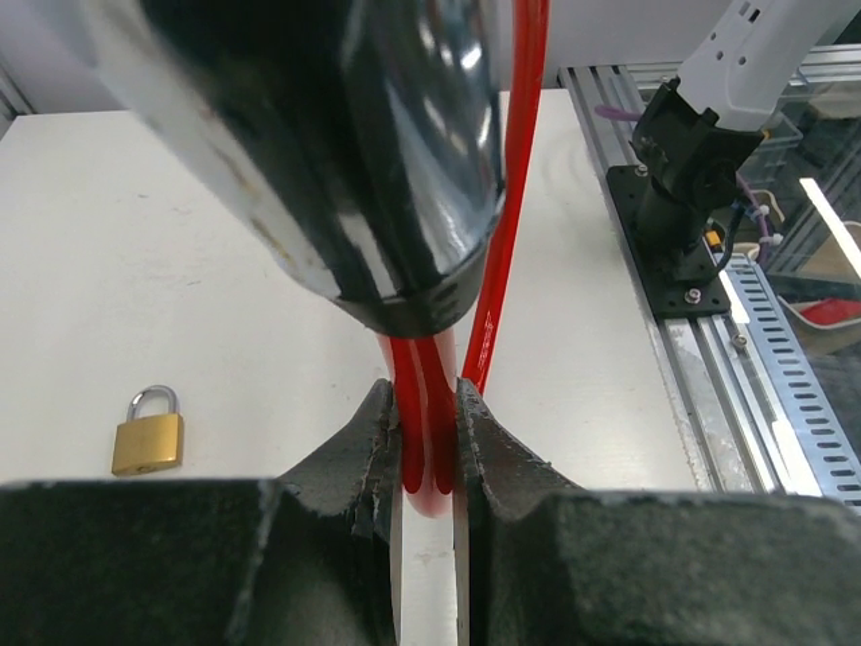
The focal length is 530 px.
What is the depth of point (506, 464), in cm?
8.6
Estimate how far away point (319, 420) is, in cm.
41.9
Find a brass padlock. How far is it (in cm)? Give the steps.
Pixel: (148, 444)
Edge pixels: (117, 430), (183, 430)
Size in the image = 183 - 117 = 66 px
True size ≈ 5.0 cm
Distance from the camera = focal length · true size / size in the image = 530 · 5.0 / 66 = 40.2 cm
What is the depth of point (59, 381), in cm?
44.4
